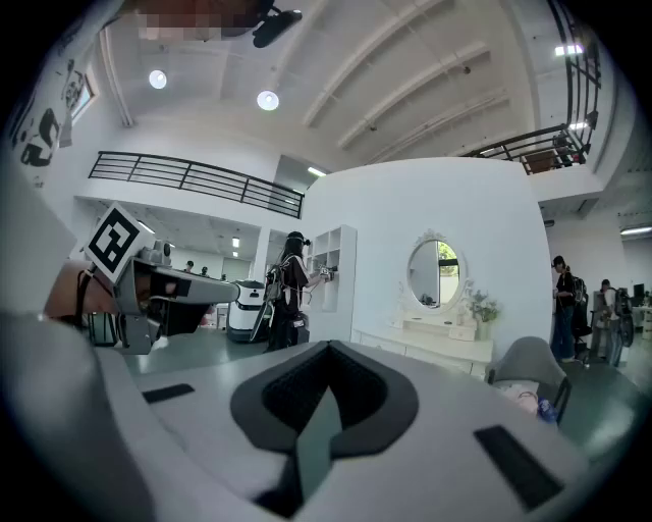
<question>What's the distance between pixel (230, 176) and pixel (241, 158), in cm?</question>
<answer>approximately 88.3 centimeters</answer>
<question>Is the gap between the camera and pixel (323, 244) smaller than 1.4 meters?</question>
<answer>no</answer>
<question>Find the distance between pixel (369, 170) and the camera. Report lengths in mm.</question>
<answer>approximately 2078 millimeters</answer>
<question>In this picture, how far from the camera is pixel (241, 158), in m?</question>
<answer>approximately 3.629 meters</answer>
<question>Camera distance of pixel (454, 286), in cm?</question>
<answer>approximately 99.5 centimeters</answer>
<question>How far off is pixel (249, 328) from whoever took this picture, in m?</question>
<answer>approximately 2.463 meters</answer>
